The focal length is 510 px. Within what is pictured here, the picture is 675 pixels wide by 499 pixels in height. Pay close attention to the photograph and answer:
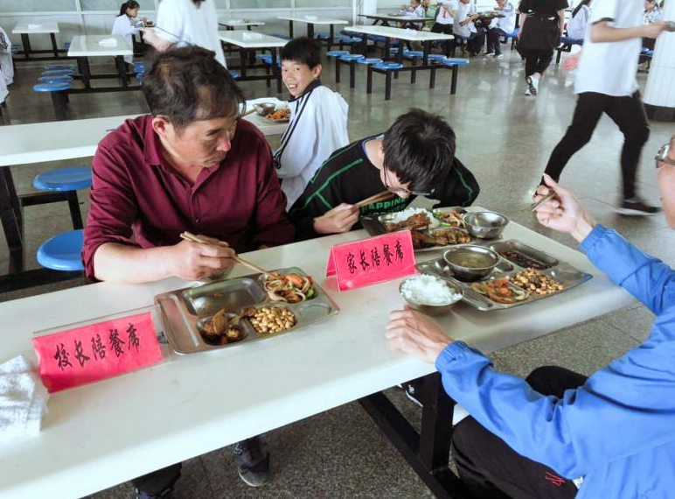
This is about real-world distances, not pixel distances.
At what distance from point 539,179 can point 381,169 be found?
2.79 meters

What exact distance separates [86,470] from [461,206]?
4.90 feet

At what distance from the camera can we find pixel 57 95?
516 cm

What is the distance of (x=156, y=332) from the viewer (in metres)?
1.04

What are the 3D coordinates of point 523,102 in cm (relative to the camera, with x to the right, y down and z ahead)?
(247, -195, 673)

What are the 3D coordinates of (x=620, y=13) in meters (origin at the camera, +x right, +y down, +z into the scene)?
(1.59, -1.33, 2.85)

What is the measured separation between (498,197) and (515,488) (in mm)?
2859

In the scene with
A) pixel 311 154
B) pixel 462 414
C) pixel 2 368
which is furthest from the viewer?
pixel 311 154

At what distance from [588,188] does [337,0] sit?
28.6 ft

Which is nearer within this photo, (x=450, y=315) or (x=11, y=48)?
(x=450, y=315)

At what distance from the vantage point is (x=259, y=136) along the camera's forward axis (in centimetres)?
163

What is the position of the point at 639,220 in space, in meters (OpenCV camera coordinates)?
(1.99, -0.19, 3.34)

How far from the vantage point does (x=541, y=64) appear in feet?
22.9

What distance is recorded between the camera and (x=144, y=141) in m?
1.41

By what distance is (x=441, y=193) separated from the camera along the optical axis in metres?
1.83

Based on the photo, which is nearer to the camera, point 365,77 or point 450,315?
point 450,315

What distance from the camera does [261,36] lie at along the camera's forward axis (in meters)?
7.09

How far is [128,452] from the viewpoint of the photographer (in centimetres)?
76

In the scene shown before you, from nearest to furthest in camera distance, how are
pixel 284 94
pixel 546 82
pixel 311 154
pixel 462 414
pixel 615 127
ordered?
1. pixel 462 414
2. pixel 311 154
3. pixel 615 127
4. pixel 284 94
5. pixel 546 82

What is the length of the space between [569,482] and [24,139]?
261cm

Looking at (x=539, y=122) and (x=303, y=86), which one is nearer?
(x=303, y=86)

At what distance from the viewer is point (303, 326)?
1036mm

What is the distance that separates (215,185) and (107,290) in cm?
46
